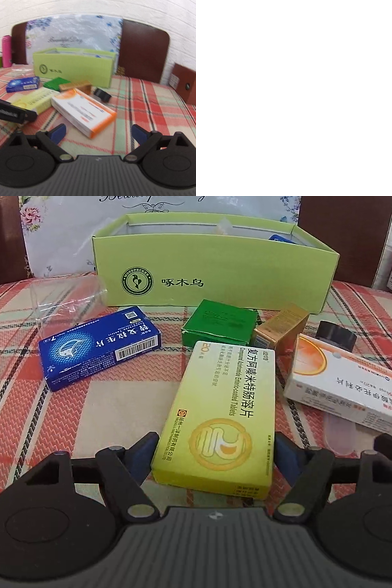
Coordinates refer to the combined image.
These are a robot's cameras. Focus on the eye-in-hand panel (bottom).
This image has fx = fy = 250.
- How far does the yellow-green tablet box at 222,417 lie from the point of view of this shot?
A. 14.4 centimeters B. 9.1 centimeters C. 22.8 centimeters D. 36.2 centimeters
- A. 14.4 centimeters
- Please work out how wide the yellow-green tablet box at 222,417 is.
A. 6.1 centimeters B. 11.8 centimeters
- A. 6.1 centimeters
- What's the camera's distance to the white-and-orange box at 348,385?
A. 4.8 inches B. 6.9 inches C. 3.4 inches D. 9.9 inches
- B. 6.9 inches
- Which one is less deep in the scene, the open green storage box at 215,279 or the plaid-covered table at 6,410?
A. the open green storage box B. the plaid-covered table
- B. the plaid-covered table
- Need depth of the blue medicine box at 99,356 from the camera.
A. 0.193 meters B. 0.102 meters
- A. 0.193 meters
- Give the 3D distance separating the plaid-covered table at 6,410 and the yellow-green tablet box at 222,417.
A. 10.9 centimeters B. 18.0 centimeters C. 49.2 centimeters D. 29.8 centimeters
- B. 18.0 centimeters
